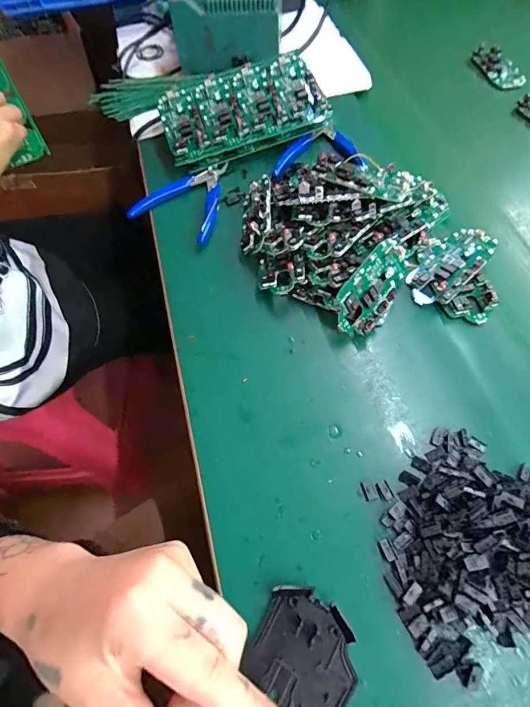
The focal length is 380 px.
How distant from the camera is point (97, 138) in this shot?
107.6 cm

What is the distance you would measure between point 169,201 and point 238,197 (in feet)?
0.277

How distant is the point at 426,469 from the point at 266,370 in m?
0.150

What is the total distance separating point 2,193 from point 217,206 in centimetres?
66.3

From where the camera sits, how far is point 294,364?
13.55 inches

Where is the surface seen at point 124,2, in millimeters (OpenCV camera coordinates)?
(-250, -623, 666)

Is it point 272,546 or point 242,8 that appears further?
point 242,8

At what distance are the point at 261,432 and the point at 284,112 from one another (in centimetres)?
36.8

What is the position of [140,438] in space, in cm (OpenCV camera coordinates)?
(-29.0, 19.8, 89.3)

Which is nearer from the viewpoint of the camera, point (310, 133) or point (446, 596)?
point (446, 596)

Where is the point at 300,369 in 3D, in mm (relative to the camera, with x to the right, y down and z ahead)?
(32, 14, 342)

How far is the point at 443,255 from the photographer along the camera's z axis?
0.374 meters

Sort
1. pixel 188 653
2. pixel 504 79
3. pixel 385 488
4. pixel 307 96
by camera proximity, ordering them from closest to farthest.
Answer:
pixel 188 653, pixel 385 488, pixel 307 96, pixel 504 79

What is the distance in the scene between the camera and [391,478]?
29.3 cm

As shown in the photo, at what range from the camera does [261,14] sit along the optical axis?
1.584 feet

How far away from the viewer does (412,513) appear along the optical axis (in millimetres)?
277

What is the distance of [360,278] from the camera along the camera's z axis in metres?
0.336

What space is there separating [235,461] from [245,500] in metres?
0.031

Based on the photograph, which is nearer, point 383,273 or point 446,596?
point 446,596

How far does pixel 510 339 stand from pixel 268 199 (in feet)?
0.868

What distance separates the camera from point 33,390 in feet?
1.826

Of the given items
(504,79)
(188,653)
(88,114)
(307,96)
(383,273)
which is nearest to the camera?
(188,653)

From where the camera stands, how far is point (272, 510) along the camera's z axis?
0.290 meters
